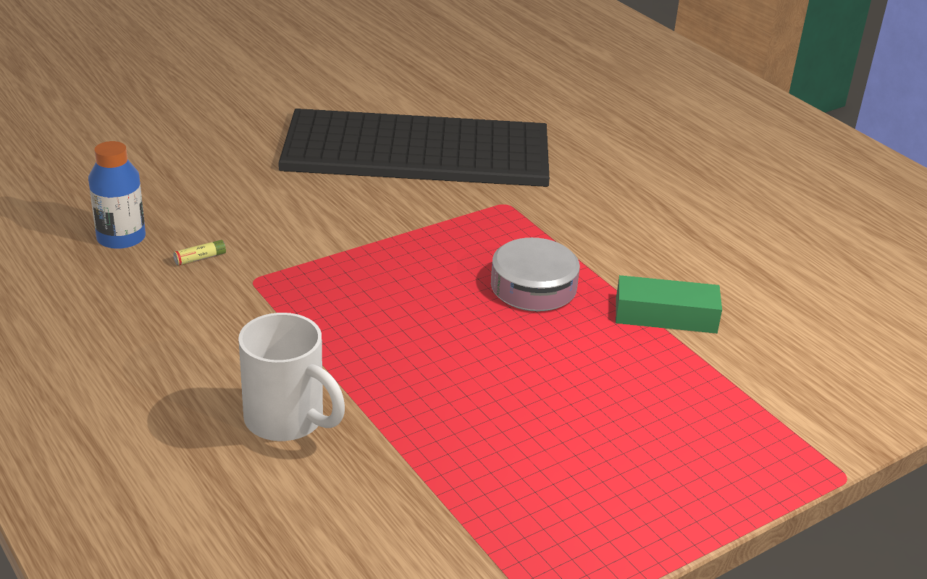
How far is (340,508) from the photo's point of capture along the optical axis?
99.4 centimetres

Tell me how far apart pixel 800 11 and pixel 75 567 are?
2.296 m

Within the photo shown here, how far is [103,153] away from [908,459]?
0.792 m

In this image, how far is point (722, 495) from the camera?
102.7cm

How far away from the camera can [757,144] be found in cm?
152.8

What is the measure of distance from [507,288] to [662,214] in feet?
0.836

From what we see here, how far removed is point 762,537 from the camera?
1001 millimetres

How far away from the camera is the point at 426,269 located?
4.172 ft

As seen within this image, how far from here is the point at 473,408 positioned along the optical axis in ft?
3.609

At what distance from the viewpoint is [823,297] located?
1267 mm

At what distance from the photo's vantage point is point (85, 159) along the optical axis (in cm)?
141.7

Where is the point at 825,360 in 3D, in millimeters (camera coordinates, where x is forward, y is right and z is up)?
(1183, 337, -66)

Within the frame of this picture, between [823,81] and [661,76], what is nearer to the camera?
[661,76]

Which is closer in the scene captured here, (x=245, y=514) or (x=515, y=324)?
(x=245, y=514)

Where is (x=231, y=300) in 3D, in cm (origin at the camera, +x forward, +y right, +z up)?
(121.3, -22.1, -1.1)

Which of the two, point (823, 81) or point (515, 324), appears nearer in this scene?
point (515, 324)

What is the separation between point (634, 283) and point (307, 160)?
1.352 feet
